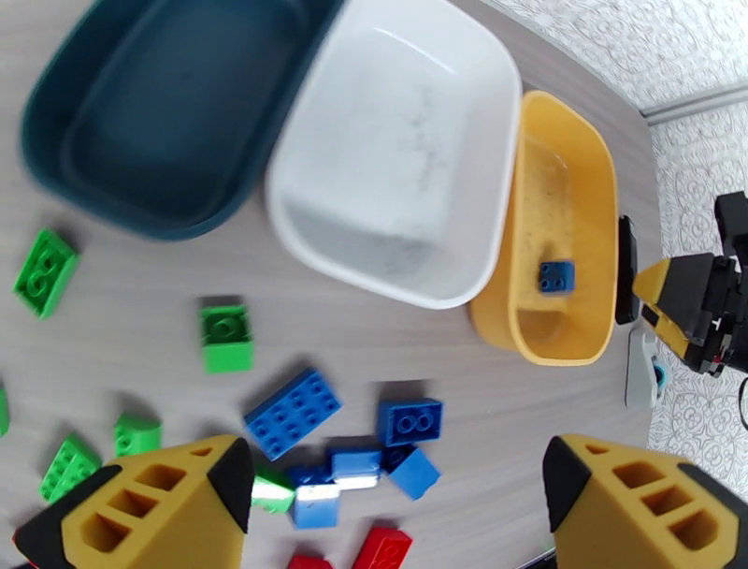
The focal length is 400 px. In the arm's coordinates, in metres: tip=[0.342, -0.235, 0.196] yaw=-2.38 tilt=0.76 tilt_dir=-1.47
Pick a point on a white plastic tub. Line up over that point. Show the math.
White plastic tub: at (403, 140)
Going straight down, the gripper lands at: (249, 372)
Offset right in the picture ≈ 0.115 m
Offset up in the picture ≈ 0.183 m
Picture right, in the arm's axes = (cos(yaw), sin(yaw)) = (cos(-2.38), sin(-2.38)) = (-0.724, -0.690)
Picture up, in the arm's axes = (-sin(yaw), cos(yaw)) = (0.690, -0.724)
Move = offset right · picture right + offset up · picture up = 0.115 · (-0.724, -0.690) + 0.183 · (0.690, -0.724) = (0.043, -0.212) m
Goal = tip + move = (0.342, -0.235) + (0.043, -0.212) = (0.385, -0.447) m
Distance to move = √(0.043² + (-0.212)²) = 0.216 m
Lined up before the move (within 0.02 m)? 0.216 ≥ 0.02, so no
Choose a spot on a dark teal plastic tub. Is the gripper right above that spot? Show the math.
Dark teal plastic tub: at (140, 122)
Going straight down, the gripper lands at: (249, 372)
Offset right in the picture ≈ -0.094 m
Offset up in the picture ≈ 0.167 m
Picture right, in the arm's axes = (cos(yaw), sin(yaw)) = (cos(-2.38), sin(-2.38)) = (-0.724, -0.690)
Picture up, in the arm's axes = (-sin(yaw), cos(yaw)) = (0.690, -0.724)
Move = offset right · picture right + offset up · picture up = -0.094 · (-0.724, -0.690) + 0.167 · (0.690, -0.724) = (0.183, -0.056) m
Goal = tip + move = (0.342, -0.235) + (0.183, -0.056) = (0.525, -0.291) m
Distance to move = √(0.183² + (-0.056)²) = 0.191 m
Lined up (within 0.02 m)? 0.191 ≥ 0.02, so no
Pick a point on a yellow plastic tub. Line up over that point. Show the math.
Yellow plastic tub: at (581, 188)
Going straight down, the gripper lands at: (249, 372)
Offset right in the picture ≈ 0.339 m
Offset up in the picture ≈ 0.181 m
Picture right, in the arm's axes = (cos(yaw), sin(yaw)) = (cos(-2.38), sin(-2.38)) = (-0.724, -0.690)
Picture up, in the arm's axes = (-sin(yaw), cos(yaw)) = (0.690, -0.724)
Move = offset right · picture right + offset up · picture up = 0.339 · (-0.724, -0.690) + 0.181 · (0.690, -0.724) = (-0.121, -0.365) m
Goal = tip + move = (0.342, -0.235) + (-0.121, -0.365) = (0.221, -0.600) m
Distance to move = √((-0.121)² + (-0.365)²) = 0.385 m
Lined up before the move (within 0.02 m)? 0.385 ≥ 0.02, so no
